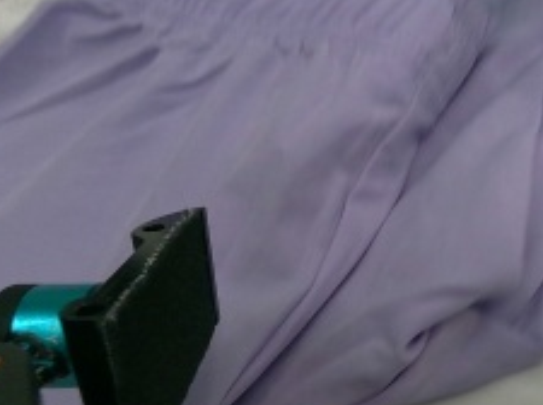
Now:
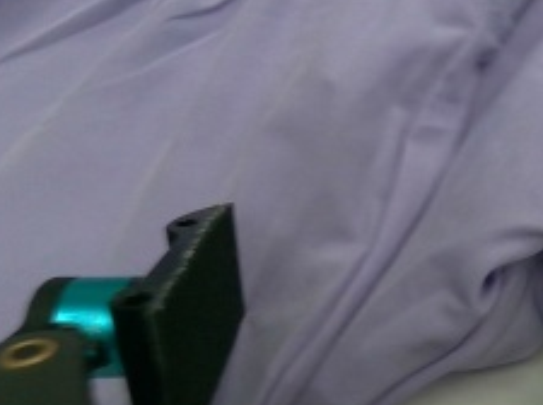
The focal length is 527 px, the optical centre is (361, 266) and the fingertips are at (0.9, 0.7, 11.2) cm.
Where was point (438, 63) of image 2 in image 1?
[376, 137]
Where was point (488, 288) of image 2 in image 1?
[416, 341]
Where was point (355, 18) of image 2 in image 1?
[312, 97]
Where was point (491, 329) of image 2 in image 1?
[418, 374]
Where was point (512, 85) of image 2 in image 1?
[443, 160]
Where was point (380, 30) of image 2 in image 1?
[327, 108]
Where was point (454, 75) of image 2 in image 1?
[391, 147]
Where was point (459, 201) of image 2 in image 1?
[396, 254]
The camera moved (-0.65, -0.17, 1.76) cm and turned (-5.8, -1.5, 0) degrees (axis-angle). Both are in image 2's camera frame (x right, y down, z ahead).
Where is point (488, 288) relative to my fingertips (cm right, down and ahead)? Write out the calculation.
Same point in image 1: (416, 341)
Lens distortion: small
With the camera's turn undone = (416, 341) rotated by (5.8, 1.5, 0) degrees = (429, 287)
Disparity in x = 429 - 488 = -59 px
Pixels from centre = 429 - 361 = 68 px
Depth = (focal length * move right - pixels from centre * move ahead) / disparity = (527 * (-0.65) - 68 * 1.76) / (-59) = (-342.55 - 119.68) / (-59) = -462.23 / (-59) = 7.8 cm
Right of the camera = (x - centre x) * depth / focal length = (488 - 361) * 7.8 / 527 = 1.9 cm
Down from the camera = (y - centre y) * depth / focal length = (288 - 266) * 7.8 / 527 = 0.3 cm
From the fingertips = (right, down, depth) - fingertips = (1.9, 0.3, 7.8) - (0.9, 0.7, 11.2) = (1.0, -0.4, -3.4) cm
Between the fingers? maybe
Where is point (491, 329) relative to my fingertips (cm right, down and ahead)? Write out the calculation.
Same point in image 1: (418, 374)
Lens distortion: small
With the camera's turn undone = (418, 374) rotated by (5.8, 1.5, 0) degrees = (431, 320)
Disparity in x = 431 - 491 = -60 px
Pixels from centre = 431 - 361 = 70 px
Depth = (focal length * move right - pixels from centre * move ahead) / disparity = (527 * (-0.65) - 70 * 1.76) / (-60) = (-342.55 - 123.2) / (-60) = -465.75 / (-60) = 7.8 cm
Right of the camera = (x - centre x) * depth / focal length = (491 - 361) * 7.8 / 527 = 1.9 cm
Down from the camera = (y - centre y) * depth / focal length = (329 - 266) * 7.8 / 527 = 0.9 cm
From the fingertips = (right, down, depth) - fingertips = (1.9, 0.9, 7.8) - (0.9, 0.7, 11.2) = (1.0, 0.2, -3.4) cm
Between the fingers? maybe
